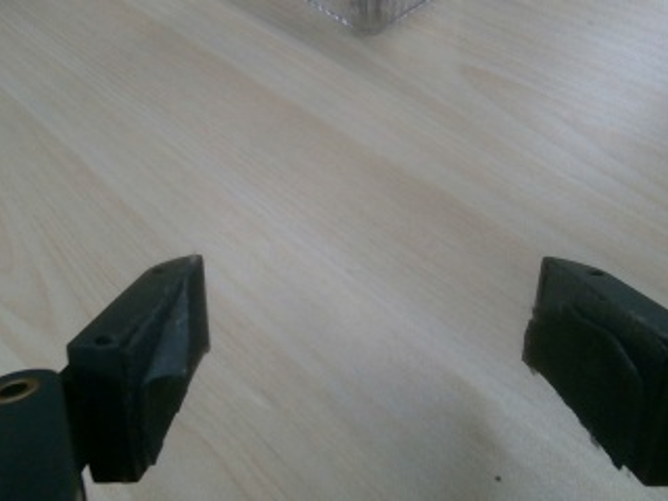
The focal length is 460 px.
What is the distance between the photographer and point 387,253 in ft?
0.518

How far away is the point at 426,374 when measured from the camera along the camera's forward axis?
0.136 meters

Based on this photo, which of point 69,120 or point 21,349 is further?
point 69,120

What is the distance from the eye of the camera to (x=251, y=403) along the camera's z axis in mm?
134

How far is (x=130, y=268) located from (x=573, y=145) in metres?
0.174

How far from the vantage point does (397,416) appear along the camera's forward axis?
130 mm

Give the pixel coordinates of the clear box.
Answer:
(366, 9)

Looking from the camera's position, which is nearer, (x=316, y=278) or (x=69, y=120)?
(x=316, y=278)

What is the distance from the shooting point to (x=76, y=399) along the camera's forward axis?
6.5 centimetres

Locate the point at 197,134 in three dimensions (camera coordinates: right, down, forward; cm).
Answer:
(-5.8, -4.9, 19.1)

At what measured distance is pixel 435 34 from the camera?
219mm

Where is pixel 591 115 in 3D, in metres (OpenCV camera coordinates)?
(0.106, -0.056, 0.187)

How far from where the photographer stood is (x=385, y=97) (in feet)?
0.650

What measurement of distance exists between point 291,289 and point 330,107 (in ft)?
0.287

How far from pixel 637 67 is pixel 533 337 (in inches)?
6.67

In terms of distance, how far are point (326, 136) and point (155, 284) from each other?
122 mm

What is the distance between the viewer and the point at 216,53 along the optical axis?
21.9 centimetres

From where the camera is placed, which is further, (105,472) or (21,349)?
(21,349)
